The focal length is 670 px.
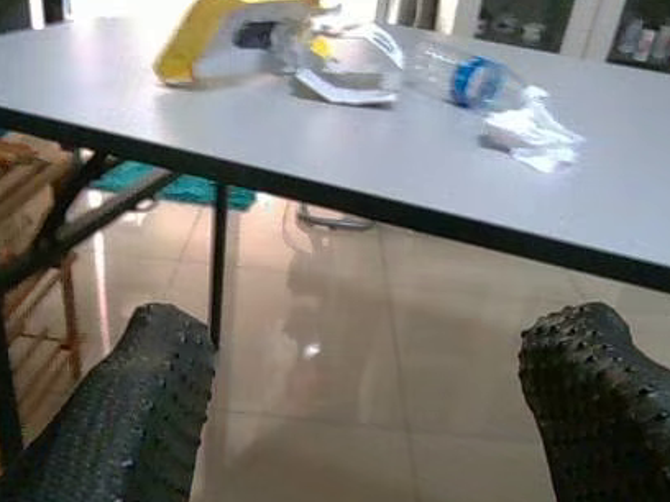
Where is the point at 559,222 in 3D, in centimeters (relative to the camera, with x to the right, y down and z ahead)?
(15.5, -1.9, 46.5)

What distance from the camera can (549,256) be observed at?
1.491 ft

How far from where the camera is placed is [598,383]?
0.081 meters

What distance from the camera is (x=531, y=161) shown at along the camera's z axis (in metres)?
0.548

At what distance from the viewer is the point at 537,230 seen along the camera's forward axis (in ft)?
1.477

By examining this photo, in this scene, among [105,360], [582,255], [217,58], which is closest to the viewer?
[105,360]

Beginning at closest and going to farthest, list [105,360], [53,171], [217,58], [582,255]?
[105,360] < [582,255] < [217,58] < [53,171]

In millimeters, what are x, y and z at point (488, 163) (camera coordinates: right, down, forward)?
(123, -70, 540)

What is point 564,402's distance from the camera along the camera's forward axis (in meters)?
0.086

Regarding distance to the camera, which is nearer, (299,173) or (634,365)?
(634,365)

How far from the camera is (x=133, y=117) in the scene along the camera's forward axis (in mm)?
535

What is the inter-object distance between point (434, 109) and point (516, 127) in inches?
3.81

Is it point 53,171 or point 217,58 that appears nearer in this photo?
point 217,58

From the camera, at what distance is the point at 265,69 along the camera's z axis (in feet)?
2.232

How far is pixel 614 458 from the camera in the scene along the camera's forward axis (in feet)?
0.239

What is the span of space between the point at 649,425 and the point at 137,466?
53mm

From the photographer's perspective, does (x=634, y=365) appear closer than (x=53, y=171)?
Yes

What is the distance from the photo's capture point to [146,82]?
23.88 inches

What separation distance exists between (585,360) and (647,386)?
1.2 centimetres

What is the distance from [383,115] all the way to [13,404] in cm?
52.6

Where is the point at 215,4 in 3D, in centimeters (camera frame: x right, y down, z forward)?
(-10.4, -21.5, 59.0)
